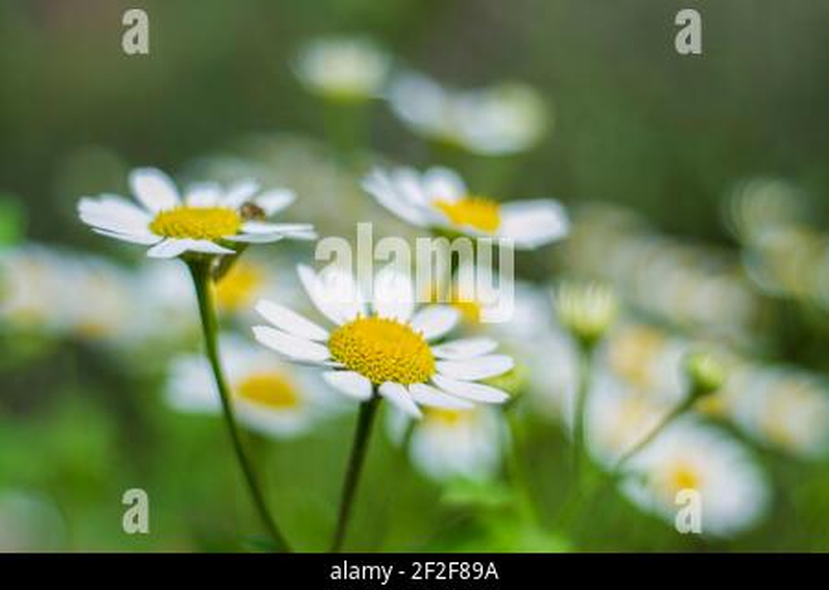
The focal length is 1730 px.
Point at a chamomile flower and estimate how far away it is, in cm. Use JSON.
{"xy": [384, 343], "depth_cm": 13.4}
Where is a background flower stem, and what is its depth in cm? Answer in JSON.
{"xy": [225, 397], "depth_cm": 13.3}
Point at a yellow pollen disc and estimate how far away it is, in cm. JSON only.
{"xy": [384, 351], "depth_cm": 13.3}
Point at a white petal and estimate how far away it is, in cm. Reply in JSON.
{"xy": [291, 345], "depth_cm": 13.0}
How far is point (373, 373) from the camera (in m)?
0.131
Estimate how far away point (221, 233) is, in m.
0.137
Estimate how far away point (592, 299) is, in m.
0.167
